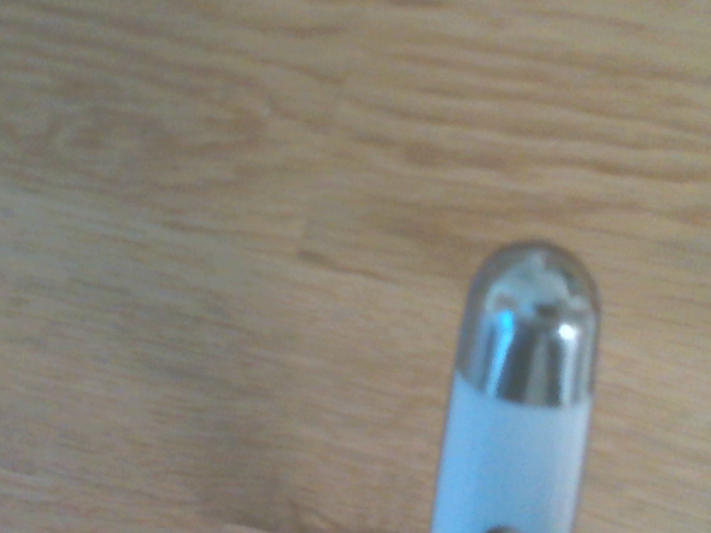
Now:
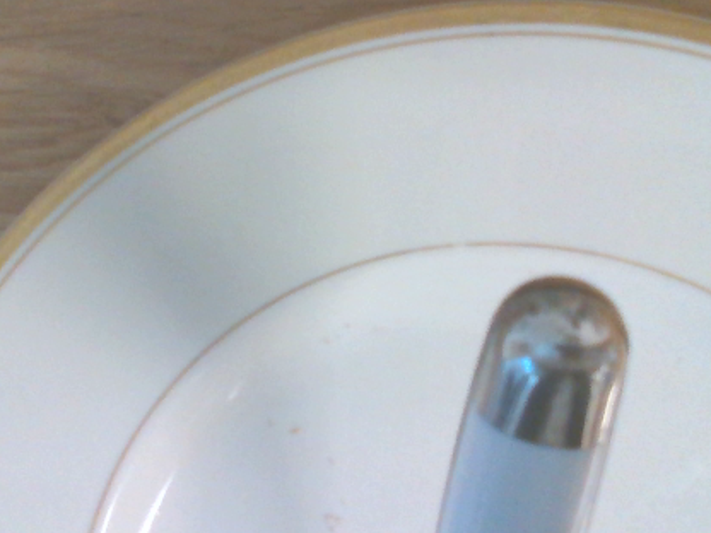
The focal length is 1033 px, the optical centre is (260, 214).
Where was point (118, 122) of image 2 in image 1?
out of view
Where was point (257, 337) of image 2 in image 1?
out of view
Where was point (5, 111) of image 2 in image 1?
out of view
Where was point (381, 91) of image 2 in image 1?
out of view
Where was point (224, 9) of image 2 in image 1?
out of view
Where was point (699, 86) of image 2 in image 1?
out of view
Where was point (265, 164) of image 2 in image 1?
out of view
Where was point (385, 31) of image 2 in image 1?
out of view
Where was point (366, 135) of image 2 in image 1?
out of view
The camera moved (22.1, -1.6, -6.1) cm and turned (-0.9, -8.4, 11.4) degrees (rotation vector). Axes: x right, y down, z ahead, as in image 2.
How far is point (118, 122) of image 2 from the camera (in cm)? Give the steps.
In image 1: out of view, so can't triangulate
Depth by eye ≈ 22.1 cm
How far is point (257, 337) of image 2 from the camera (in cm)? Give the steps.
In image 1: out of view, so can't triangulate
Depth by eye ≈ 20.2 cm
